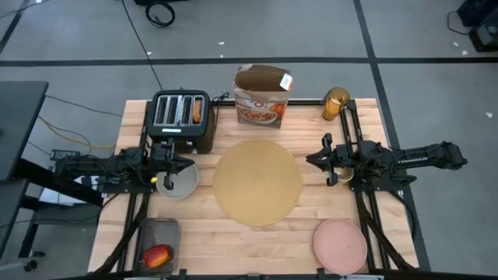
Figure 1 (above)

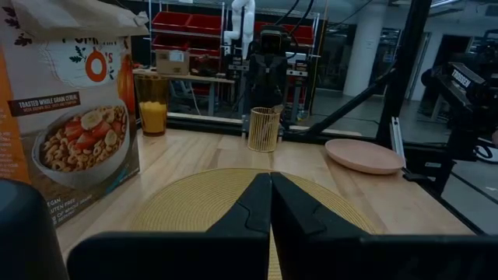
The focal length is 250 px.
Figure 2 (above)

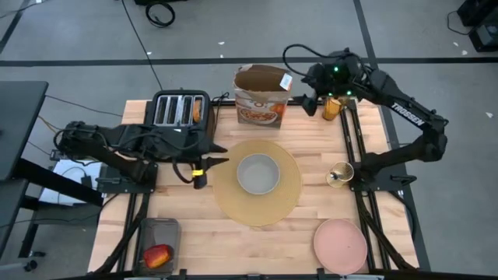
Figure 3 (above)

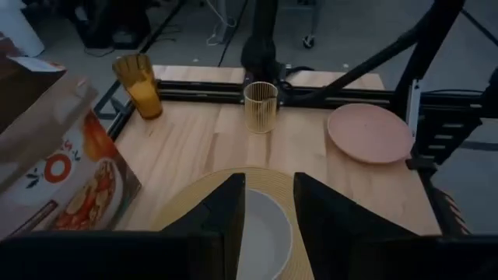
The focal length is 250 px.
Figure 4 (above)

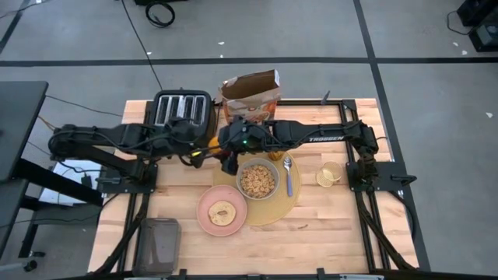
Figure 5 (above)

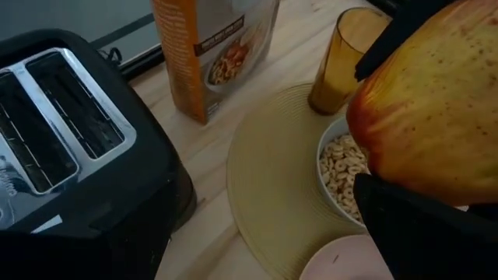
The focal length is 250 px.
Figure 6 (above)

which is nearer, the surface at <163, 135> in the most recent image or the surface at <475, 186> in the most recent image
The surface at <475, 186> in the most recent image
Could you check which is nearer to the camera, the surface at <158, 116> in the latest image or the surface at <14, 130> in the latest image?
The surface at <14, 130> in the latest image
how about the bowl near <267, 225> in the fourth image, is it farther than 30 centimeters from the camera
Yes
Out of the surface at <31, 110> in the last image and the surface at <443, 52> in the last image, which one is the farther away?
The surface at <31, 110> in the last image
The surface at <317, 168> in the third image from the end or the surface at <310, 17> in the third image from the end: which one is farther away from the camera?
The surface at <310, 17> in the third image from the end
